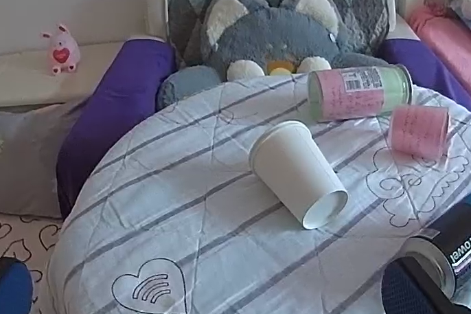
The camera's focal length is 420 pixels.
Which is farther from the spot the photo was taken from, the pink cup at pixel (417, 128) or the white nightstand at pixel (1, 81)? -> the white nightstand
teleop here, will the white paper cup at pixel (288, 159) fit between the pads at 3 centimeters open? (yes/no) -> no
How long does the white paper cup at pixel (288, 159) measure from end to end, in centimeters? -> ~11.2 centimeters
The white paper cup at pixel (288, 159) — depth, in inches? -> ~15.9 inches
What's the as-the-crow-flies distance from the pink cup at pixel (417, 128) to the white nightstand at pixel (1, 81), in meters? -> ~1.364 meters
